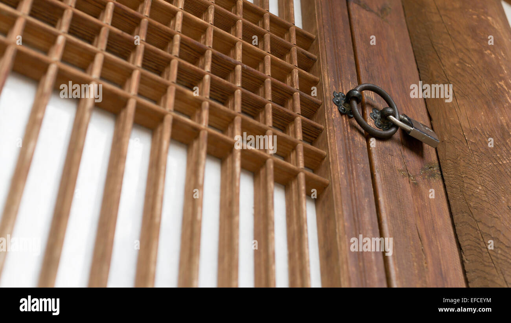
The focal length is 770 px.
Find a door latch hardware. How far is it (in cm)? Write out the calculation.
Pixel: (383, 116)
Edge pixels: (334, 92), (439, 141)
Size in the image = √((439 − 334)² + (141 − 92)²) = 116 px
Real size ≈ 13.0 cm
Depth = focal length × real size / size in the image = 770 × 13.0 / 116 = 86.3 cm
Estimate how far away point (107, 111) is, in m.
0.741
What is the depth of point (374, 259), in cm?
75.6
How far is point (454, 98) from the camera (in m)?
0.987
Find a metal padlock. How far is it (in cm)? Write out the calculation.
Pixel: (416, 129)
Edge pixels: (388, 115), (439, 142)
Size in the image = √((439 − 388)² + (142 − 115)²) = 58 px
Real size ≈ 6.4 cm
Depth = focal length × real size / size in the image = 770 × 6.4 / 58 = 85.0 cm
